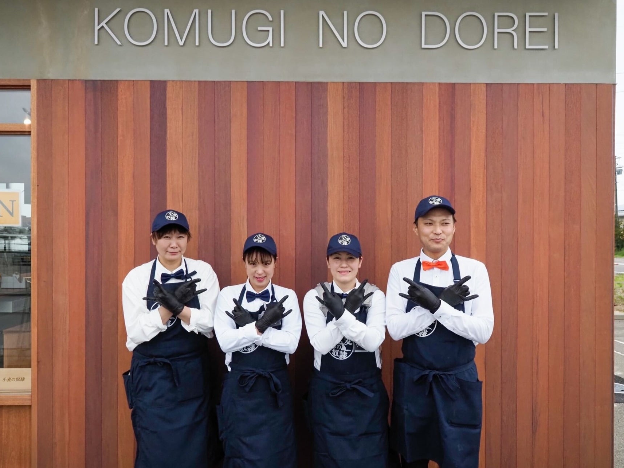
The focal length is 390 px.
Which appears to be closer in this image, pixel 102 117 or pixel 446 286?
pixel 446 286

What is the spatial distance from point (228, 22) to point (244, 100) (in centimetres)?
59

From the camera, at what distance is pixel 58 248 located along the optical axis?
9.36 feet

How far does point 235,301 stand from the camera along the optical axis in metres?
2.23

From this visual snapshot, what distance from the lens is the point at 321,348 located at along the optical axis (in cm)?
215

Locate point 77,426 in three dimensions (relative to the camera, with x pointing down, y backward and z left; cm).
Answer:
(142, -284, 172)

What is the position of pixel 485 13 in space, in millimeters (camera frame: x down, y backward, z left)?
(-1651, -2946, -1302)

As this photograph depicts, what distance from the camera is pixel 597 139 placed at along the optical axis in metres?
2.92

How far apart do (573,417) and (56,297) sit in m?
3.93

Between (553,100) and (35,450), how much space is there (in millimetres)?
4609

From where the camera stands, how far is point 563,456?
290 cm

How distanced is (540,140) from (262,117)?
6.83 ft

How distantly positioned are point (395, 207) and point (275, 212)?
898 mm

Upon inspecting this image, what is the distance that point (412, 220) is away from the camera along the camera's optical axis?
9.52 ft

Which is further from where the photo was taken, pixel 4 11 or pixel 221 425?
pixel 4 11

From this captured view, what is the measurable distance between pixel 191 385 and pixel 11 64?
2683 millimetres

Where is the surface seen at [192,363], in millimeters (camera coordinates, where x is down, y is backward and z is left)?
(786, -2346, 725)

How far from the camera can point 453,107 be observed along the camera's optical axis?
2.93m

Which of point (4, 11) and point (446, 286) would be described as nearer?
point (446, 286)

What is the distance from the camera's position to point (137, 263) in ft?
9.40

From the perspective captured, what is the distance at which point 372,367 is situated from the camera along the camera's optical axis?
2268 mm
